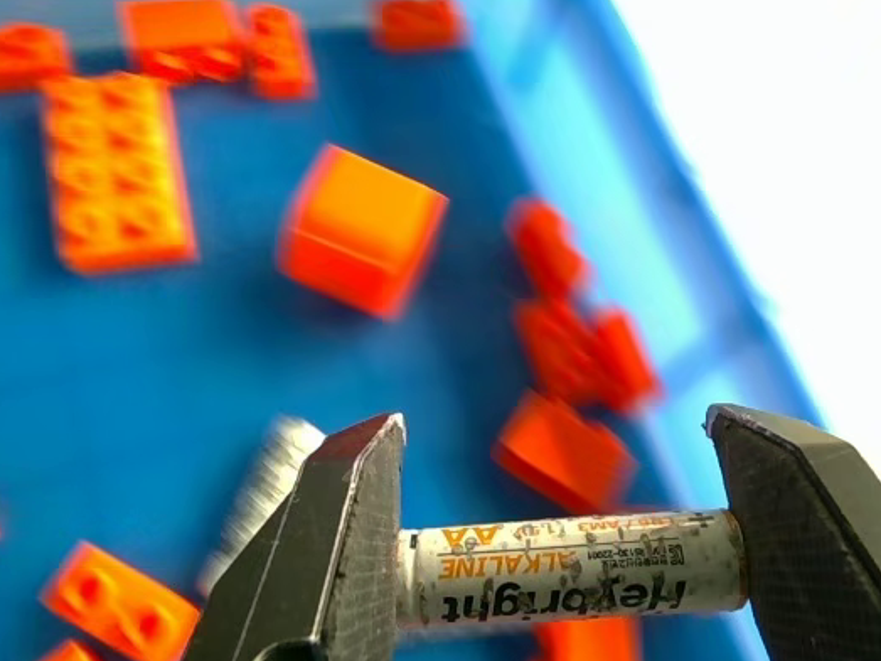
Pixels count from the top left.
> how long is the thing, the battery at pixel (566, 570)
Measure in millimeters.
Estimated 48 mm.
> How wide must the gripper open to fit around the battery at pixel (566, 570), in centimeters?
About 1.4 cm across.
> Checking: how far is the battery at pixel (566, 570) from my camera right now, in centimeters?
9.1 cm.
